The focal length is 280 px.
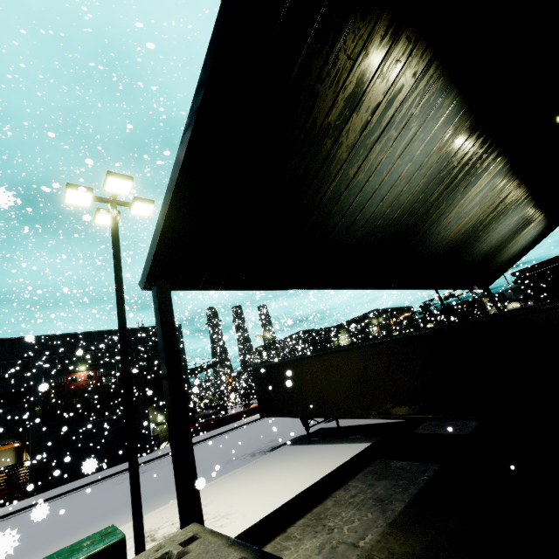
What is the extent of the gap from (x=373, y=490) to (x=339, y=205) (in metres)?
8.24

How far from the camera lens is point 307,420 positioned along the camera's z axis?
13.3 m

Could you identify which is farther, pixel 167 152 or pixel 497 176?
pixel 497 176

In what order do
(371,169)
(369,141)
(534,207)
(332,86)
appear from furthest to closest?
(534,207)
(371,169)
(369,141)
(332,86)

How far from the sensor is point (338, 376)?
11867 mm

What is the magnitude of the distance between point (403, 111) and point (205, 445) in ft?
87.3

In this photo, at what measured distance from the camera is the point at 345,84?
14.1ft

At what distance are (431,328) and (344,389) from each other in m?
4.48

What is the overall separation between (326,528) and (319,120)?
9.11 meters

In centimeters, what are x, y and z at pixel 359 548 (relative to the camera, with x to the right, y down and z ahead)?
(172, 578, 602)

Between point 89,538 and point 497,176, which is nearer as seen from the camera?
point 89,538

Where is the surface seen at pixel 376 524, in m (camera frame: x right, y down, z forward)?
(2.32, 5.84, 6.66)

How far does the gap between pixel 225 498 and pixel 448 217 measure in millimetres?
11883

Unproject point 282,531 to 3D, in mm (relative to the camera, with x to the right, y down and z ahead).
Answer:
(80, 6554, 7270)

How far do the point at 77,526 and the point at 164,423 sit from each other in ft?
86.1

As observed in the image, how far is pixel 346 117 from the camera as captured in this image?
4.72m

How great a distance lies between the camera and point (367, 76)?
4387 millimetres

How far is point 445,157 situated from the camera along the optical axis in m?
6.88

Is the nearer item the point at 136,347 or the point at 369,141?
the point at 369,141

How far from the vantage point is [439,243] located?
10477 millimetres

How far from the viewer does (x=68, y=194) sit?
8.19 meters

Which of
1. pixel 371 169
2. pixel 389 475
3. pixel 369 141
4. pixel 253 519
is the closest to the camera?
pixel 369 141

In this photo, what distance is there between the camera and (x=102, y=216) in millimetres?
9391
